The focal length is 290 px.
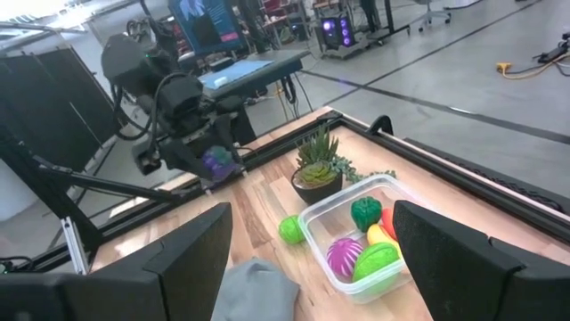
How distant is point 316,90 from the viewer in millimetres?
3878

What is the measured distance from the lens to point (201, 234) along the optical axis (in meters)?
0.077

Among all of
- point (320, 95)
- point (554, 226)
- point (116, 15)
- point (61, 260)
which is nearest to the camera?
point (554, 226)

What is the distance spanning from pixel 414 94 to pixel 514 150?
3.990ft

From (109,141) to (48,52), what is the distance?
1369 mm

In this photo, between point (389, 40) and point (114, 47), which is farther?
point (389, 40)

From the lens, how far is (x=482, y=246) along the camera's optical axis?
6.8cm

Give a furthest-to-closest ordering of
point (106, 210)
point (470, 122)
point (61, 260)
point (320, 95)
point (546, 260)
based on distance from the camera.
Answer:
point (320, 95), point (106, 210), point (470, 122), point (61, 260), point (546, 260)

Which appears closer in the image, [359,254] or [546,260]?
[546,260]

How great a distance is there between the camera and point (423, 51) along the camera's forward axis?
370.5 cm

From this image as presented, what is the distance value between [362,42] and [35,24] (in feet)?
15.384

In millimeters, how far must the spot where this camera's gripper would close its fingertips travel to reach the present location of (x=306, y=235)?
327

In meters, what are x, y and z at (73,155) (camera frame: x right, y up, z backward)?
(-2.761, 0.085, -3.726)

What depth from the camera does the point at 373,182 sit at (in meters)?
0.488

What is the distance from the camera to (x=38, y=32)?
154.87 inches

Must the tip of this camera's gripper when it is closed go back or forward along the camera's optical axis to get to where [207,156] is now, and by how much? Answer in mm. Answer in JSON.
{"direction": "forward", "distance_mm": 304}

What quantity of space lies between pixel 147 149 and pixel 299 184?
0.893ft

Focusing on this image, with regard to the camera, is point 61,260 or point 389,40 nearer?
point 61,260

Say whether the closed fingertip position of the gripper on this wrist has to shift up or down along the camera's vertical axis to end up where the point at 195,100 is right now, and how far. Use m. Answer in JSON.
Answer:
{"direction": "up", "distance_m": 0.105}

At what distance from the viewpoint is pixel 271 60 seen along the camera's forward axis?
1.250m

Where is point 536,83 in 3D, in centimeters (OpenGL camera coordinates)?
(194.5, 61.1, -222.7)

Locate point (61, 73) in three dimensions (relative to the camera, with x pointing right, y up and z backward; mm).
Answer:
(-3017, 1191, -3857)

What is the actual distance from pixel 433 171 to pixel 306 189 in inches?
9.43

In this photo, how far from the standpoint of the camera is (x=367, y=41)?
457.2cm

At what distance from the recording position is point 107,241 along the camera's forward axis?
0.732m

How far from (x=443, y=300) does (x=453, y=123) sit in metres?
2.424

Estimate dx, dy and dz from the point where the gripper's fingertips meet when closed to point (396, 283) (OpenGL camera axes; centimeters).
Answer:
(13.0, -13.6, -25.6)
